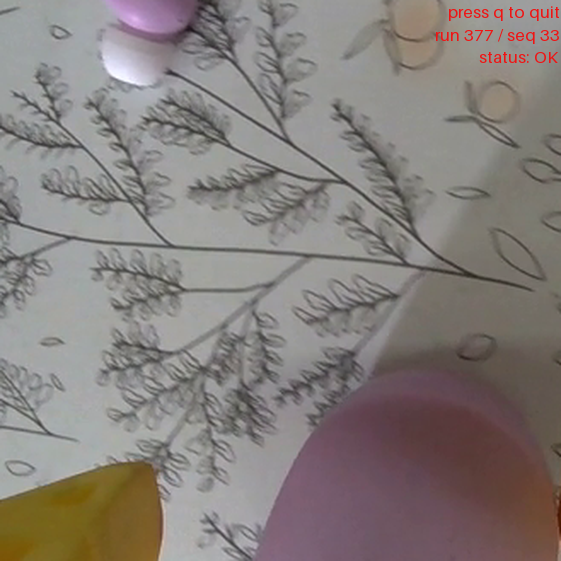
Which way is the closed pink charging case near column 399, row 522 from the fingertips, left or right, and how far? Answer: It's 0.5cm to the right.
